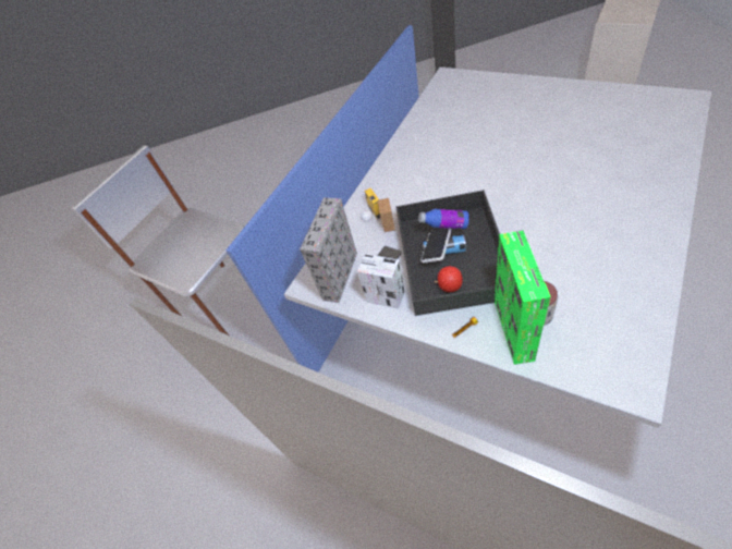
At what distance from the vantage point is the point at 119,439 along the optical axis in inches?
85.53

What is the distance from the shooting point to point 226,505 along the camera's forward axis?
6.244 feet

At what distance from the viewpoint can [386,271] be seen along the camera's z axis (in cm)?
130.3

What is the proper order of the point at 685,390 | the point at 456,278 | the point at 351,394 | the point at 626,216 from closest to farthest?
the point at 351,394 → the point at 456,278 → the point at 626,216 → the point at 685,390

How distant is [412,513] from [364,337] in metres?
0.92

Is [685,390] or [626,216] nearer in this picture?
[626,216]

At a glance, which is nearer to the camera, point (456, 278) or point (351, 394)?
point (351, 394)

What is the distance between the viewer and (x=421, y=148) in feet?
6.09

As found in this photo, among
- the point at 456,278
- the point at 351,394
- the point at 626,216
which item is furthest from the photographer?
the point at 626,216

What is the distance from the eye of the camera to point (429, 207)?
158.3cm

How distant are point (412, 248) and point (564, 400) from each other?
3.198ft

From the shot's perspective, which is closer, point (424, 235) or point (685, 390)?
point (424, 235)

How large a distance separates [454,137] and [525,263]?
95.3 cm

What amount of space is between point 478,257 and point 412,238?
23.5 centimetres

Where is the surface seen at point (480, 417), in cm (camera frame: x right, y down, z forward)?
(48.1, 59.6, 193.5)

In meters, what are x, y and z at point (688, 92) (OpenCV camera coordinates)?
(1.238, -0.699, 1.776)

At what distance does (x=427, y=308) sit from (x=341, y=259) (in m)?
0.30

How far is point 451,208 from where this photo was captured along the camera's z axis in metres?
1.59

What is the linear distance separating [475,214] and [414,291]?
374mm

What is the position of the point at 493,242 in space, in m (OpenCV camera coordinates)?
(0.414, -0.104, 1.498)

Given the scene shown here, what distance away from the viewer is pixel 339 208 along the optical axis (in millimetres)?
1374

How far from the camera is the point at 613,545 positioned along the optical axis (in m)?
0.75

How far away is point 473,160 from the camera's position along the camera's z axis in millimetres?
1757
